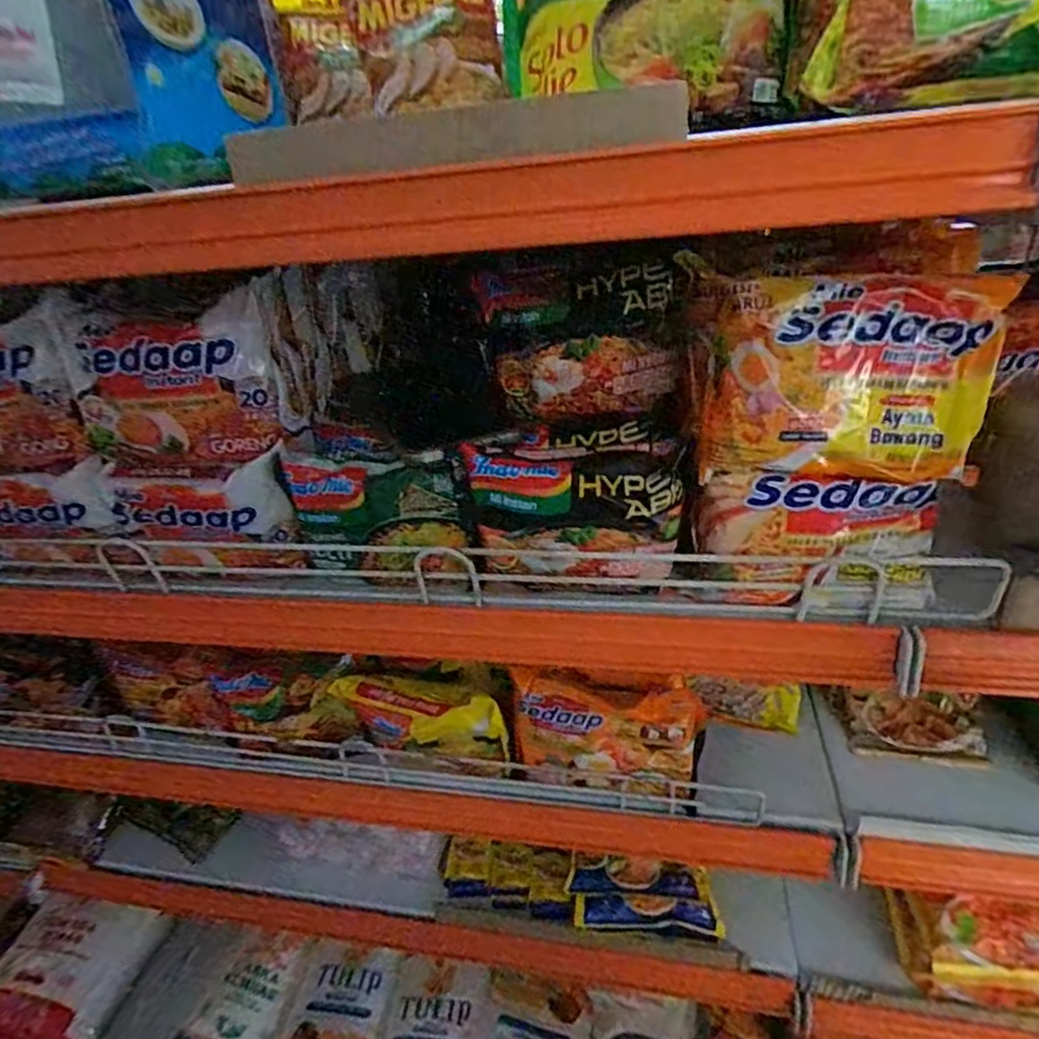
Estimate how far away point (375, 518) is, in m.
0.39
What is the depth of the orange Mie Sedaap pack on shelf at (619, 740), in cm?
48.2
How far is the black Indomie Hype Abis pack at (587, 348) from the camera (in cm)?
39.1
